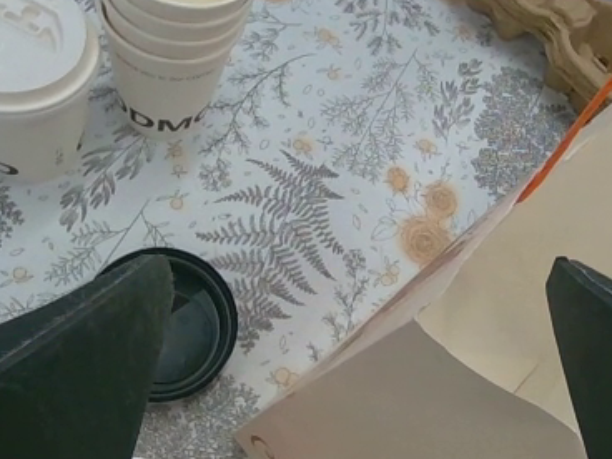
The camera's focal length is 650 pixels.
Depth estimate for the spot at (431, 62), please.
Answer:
0.581 meters
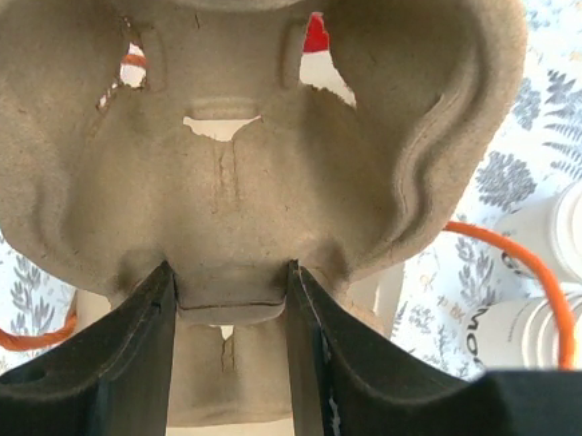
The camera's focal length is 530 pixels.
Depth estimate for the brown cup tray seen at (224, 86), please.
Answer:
0.141 meters
